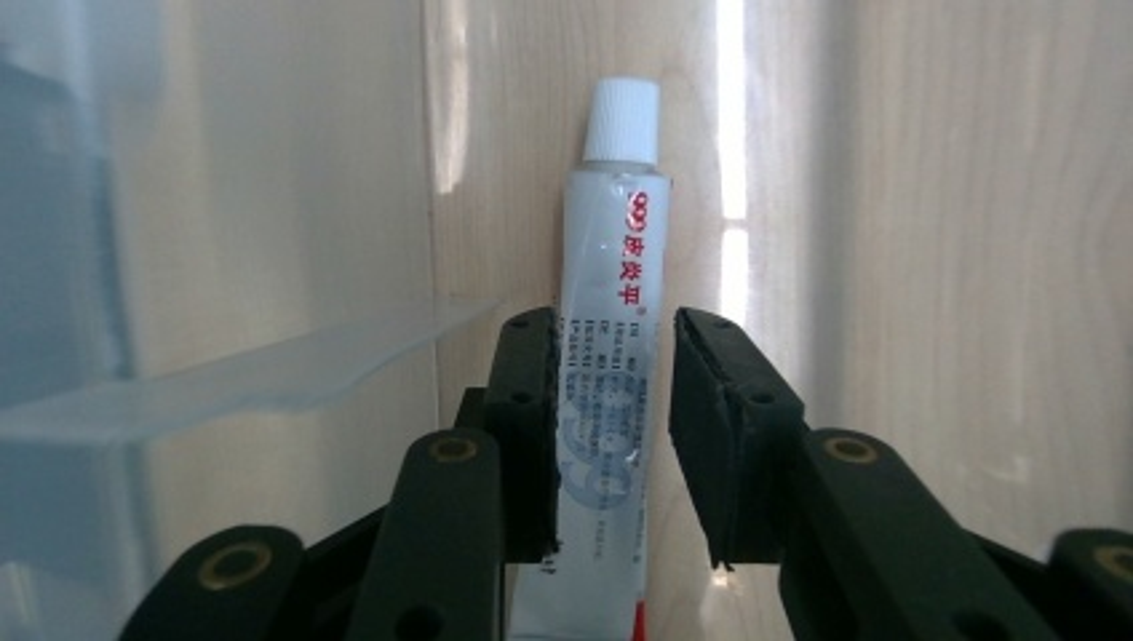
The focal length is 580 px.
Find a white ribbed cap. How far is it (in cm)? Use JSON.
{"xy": [626, 97], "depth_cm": 9.3}
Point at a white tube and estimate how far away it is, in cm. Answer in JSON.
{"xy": [581, 594], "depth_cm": 10.0}
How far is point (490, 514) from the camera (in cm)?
6.0
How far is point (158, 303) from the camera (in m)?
0.139
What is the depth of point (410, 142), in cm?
13.2
